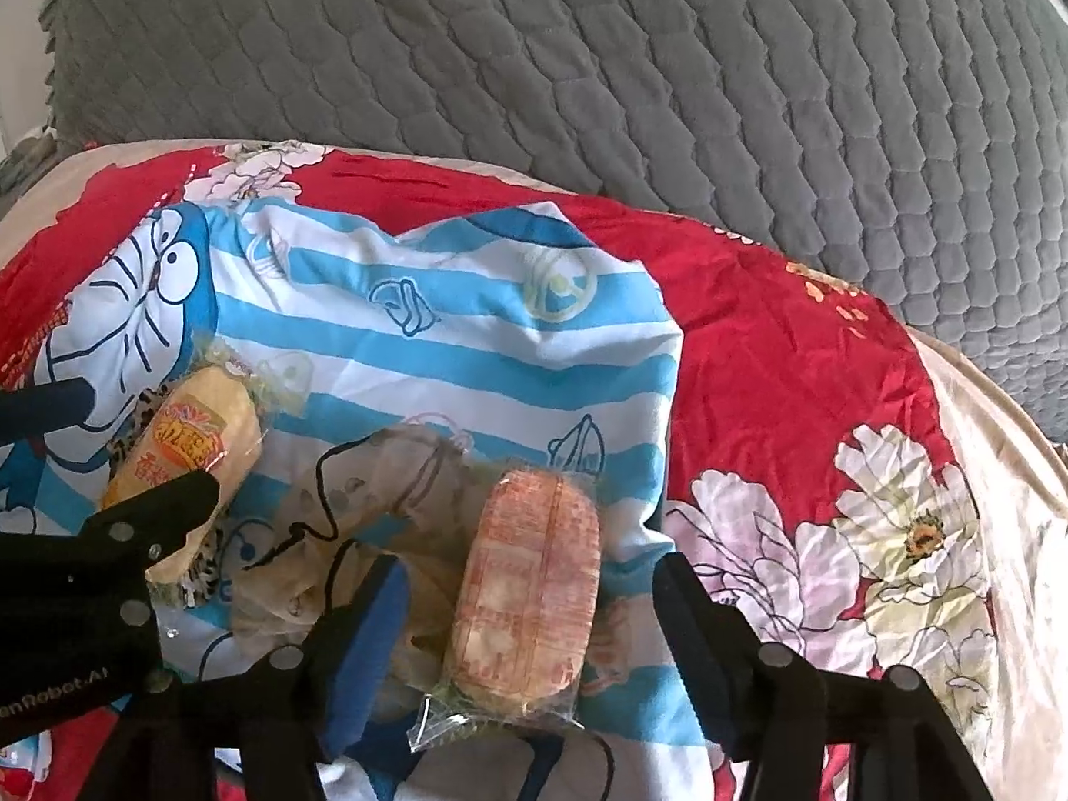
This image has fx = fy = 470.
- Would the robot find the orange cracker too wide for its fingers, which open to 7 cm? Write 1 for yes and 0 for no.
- 0
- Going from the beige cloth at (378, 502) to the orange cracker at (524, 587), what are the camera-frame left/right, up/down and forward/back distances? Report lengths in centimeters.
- right: 4.6 cm, down: 2.1 cm, back: 1.7 cm
